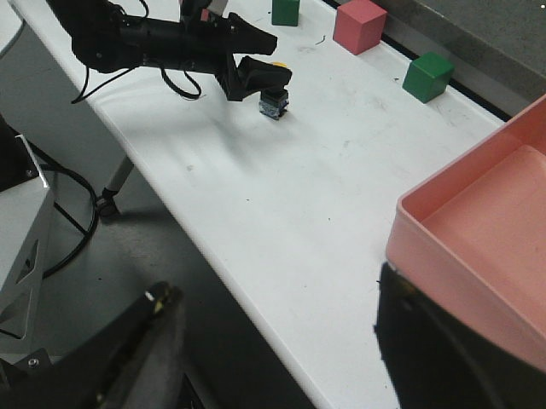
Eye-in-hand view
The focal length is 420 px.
### Is point (132, 79) or is point (150, 295) the farther one from the camera?
Point (132, 79)

### Is point (482, 238) or is point (398, 211) the farther one from the camera?
Point (482, 238)

### Is point (460, 201) or is point (75, 365) the farther one from the camera?
Point (460, 201)

### What depth does the camera see point (520, 30) at?
61.4 cm

### What is the Euclidean distance between point (75, 365) and point (482, 238)?
51.9 cm

### How far apart are point (460, 201) and point (150, 295) in real space, point to point?
51.3 cm

